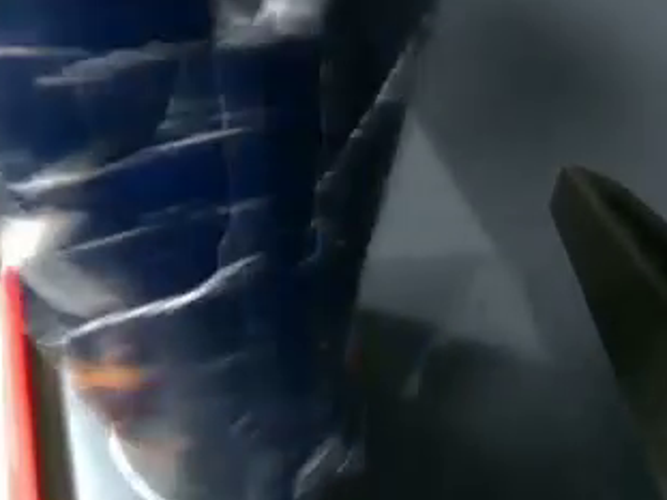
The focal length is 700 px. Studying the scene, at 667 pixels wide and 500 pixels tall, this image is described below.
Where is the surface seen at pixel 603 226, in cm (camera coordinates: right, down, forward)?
(4.0, -0.4, 11.1)

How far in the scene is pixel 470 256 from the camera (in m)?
0.233

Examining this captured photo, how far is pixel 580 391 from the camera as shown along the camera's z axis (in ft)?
0.694

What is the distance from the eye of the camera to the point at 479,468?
19.6 cm

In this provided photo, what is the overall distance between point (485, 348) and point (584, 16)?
0.554 ft

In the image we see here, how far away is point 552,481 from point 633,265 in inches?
4.37

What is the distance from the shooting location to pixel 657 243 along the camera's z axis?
106mm

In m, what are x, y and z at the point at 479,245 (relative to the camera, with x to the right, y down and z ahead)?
(0.046, -0.002, 0.236)

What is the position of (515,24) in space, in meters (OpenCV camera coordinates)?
(0.075, -0.094, 0.299)

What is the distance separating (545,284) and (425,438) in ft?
0.215

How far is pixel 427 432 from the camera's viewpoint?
0.200 m

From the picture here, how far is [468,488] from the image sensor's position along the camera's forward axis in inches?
7.60

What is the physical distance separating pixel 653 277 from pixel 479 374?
11.5 centimetres

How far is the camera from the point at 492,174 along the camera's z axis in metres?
0.253

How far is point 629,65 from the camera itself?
291 mm

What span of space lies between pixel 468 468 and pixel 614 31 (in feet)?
0.657

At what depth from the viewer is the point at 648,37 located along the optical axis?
0.992ft

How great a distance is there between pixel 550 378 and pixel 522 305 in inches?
0.93
